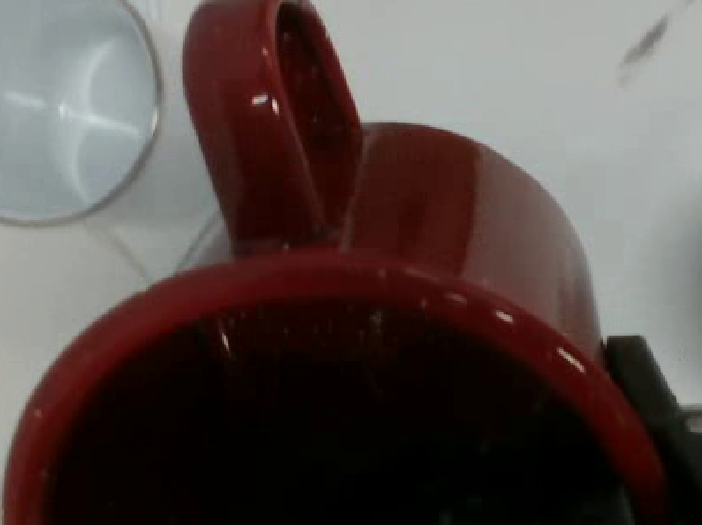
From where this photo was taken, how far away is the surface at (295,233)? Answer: I'd say 141 millimeters.
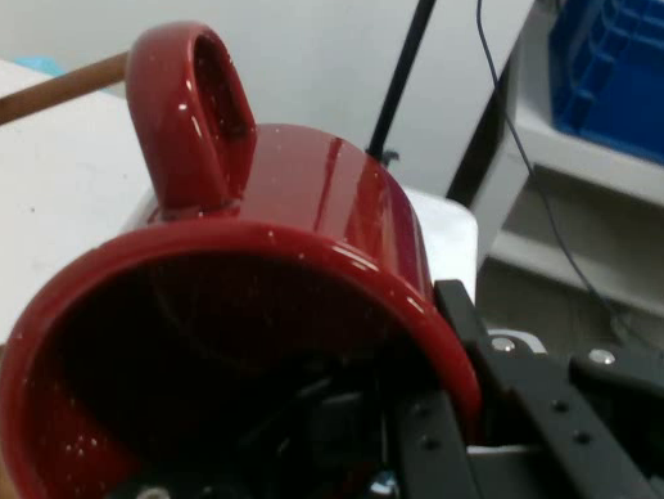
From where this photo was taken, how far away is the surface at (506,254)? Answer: I'd say 1382 millimeters.
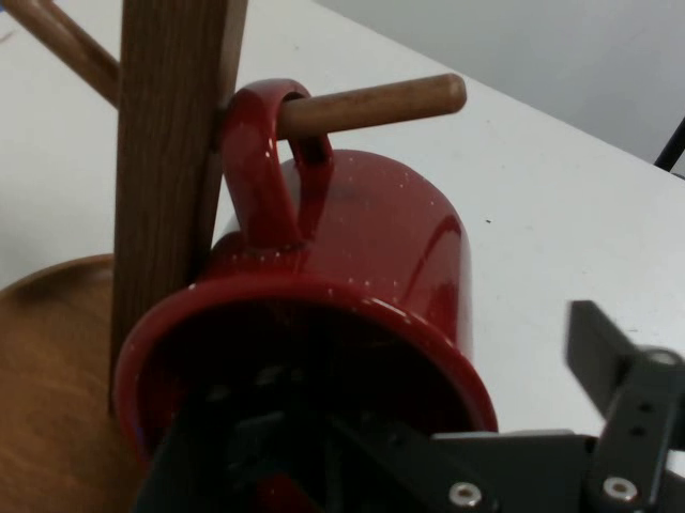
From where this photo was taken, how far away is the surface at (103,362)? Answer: I'd say 251 millimeters.
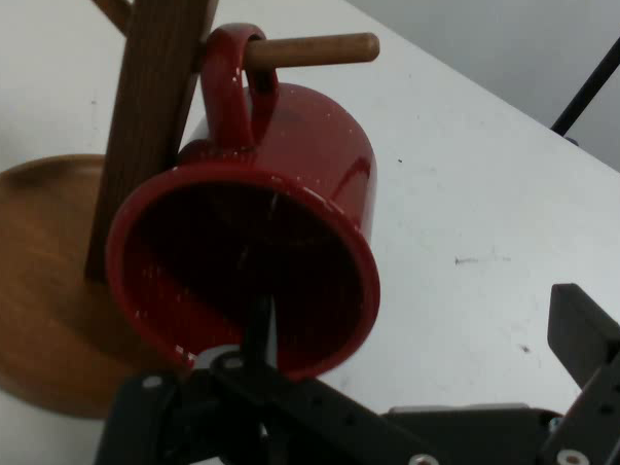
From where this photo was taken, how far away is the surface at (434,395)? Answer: I'd say 346 millimeters.
